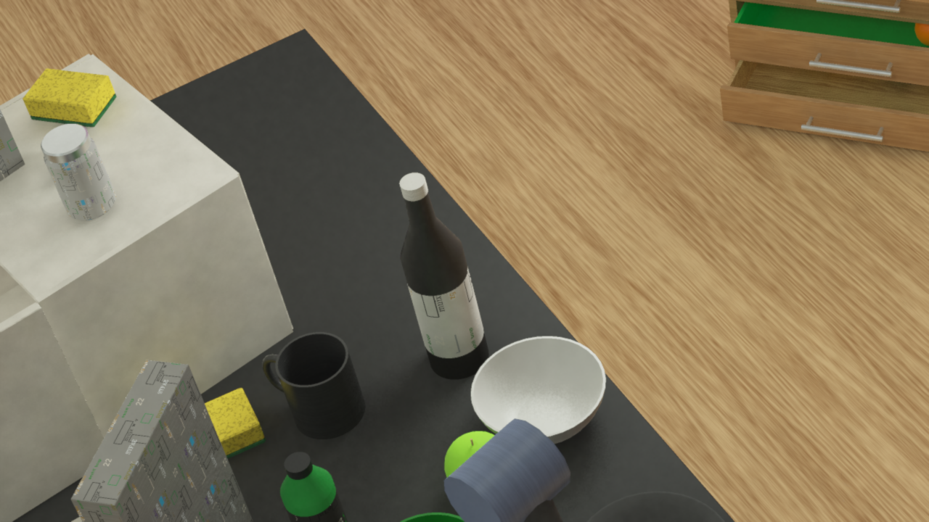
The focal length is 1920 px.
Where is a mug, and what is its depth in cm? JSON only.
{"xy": [324, 399], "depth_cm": 231.0}
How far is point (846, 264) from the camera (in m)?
3.564
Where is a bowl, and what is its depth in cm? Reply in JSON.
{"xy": [540, 386], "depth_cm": 234.9}
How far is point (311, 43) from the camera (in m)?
2.953
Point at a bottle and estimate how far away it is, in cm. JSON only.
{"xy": [440, 288], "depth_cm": 228.1}
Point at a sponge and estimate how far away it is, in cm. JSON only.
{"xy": [70, 97], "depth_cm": 243.3}
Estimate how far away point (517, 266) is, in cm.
371.9
